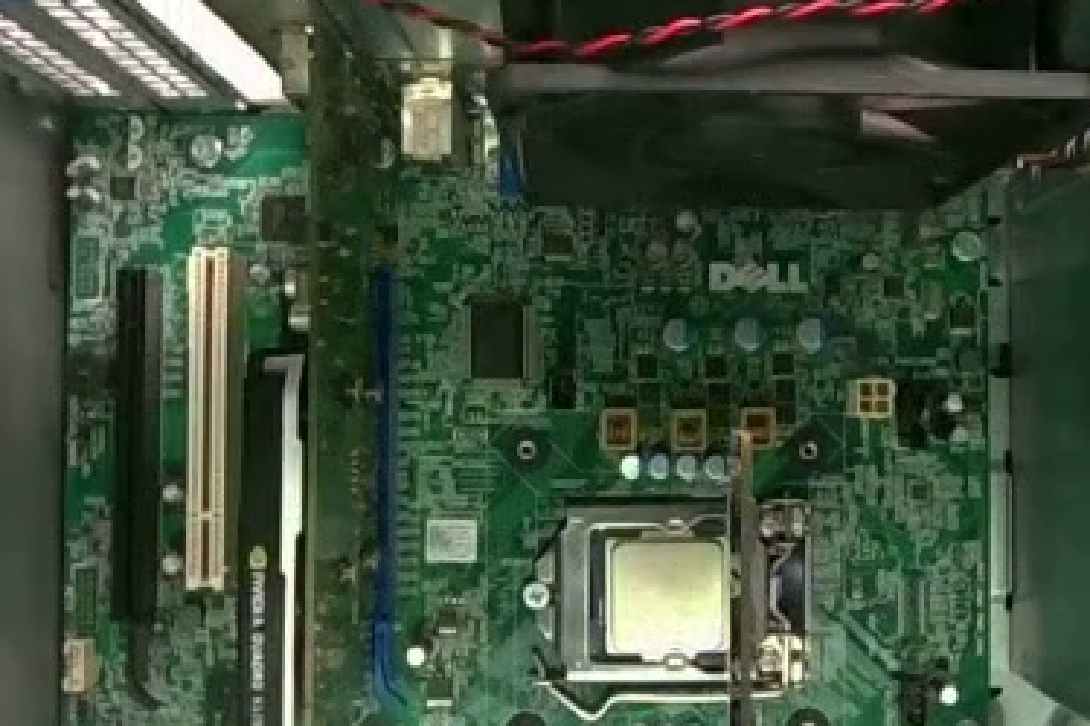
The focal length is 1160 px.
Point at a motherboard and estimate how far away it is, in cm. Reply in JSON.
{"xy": [449, 466], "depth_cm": 30.4}
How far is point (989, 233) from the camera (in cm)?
31.9
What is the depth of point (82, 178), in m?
0.297
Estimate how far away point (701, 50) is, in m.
0.165
